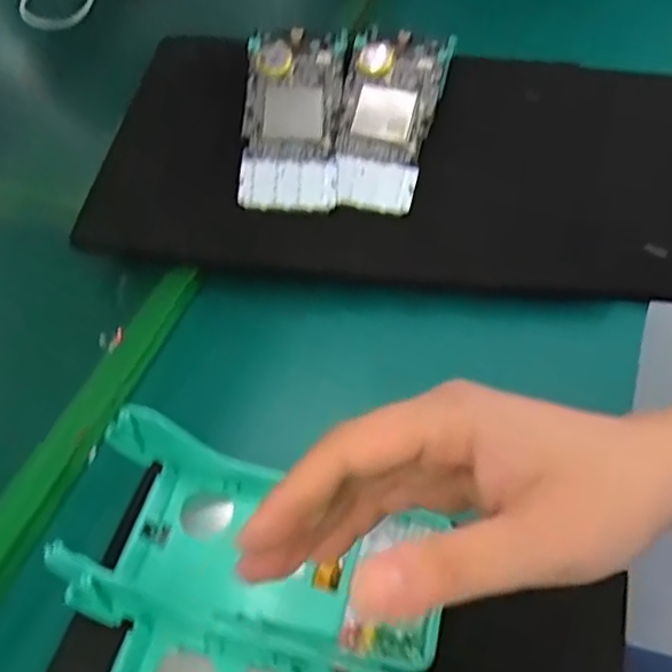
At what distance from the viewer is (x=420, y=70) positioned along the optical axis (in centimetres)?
50.4

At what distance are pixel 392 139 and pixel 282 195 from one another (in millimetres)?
85

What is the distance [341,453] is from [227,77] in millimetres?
428

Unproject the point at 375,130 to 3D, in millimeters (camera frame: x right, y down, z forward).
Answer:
(28, -144, 497)

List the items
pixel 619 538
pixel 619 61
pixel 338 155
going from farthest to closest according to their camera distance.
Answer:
pixel 619 61
pixel 338 155
pixel 619 538

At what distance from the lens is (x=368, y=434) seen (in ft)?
0.78

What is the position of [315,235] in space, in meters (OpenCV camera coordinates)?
(-0.013, -0.066, 0.467)

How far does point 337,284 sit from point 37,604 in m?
0.25

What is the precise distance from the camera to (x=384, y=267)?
17.76 inches

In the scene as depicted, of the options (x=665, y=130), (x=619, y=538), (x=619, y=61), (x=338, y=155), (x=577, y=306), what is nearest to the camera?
(x=619, y=538)

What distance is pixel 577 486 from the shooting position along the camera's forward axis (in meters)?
0.23

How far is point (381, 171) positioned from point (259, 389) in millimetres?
170

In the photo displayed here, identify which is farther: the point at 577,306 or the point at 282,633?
the point at 577,306

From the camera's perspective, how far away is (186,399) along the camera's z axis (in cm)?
47.9

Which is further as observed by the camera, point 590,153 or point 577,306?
point 590,153

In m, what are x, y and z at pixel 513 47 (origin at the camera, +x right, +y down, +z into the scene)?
(0.257, -0.418, 1.033)

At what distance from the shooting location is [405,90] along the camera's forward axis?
1.647 ft

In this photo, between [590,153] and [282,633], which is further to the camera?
[590,153]

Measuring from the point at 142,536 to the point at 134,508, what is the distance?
0.01 meters

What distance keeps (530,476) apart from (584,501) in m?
0.02

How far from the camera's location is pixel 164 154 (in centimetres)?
50.4

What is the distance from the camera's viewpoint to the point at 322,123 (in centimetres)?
49.5

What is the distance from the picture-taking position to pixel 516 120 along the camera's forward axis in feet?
1.96
